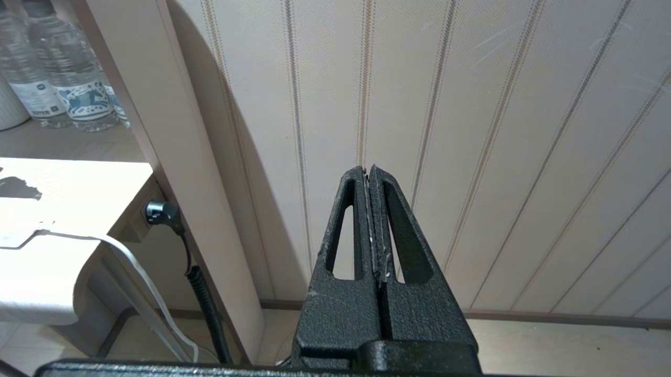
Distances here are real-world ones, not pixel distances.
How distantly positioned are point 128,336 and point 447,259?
37.88 inches

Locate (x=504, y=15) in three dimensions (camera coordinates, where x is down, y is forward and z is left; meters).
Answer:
(-0.240, 0.463, -0.234)

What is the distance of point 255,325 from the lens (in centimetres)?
93.9

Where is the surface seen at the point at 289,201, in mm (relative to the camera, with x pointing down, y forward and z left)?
(28, 739, 102)

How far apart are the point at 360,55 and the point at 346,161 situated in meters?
0.20

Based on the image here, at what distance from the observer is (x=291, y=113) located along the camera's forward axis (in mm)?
597

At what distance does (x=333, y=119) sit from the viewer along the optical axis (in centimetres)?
59.6

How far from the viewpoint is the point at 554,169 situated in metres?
0.60

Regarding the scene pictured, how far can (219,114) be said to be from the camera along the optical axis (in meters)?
0.61

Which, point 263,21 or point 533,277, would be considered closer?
point 263,21

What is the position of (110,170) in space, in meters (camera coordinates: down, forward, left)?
(-0.025, 0.486, 0.329)

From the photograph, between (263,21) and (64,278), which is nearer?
(64,278)

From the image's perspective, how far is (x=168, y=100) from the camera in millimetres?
488

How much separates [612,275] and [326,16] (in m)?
0.84

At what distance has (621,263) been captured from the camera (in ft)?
2.41

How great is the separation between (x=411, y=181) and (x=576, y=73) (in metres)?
0.31

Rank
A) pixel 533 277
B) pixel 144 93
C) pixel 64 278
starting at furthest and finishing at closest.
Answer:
pixel 533 277 > pixel 144 93 > pixel 64 278

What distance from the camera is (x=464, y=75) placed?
20.54 inches

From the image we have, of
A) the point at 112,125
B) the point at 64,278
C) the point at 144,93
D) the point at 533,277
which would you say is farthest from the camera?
the point at 533,277

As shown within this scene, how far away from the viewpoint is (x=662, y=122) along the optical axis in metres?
0.53

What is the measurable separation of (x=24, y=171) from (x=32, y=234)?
179 millimetres

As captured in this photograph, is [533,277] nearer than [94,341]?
Yes

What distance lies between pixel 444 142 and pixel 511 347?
71.9cm
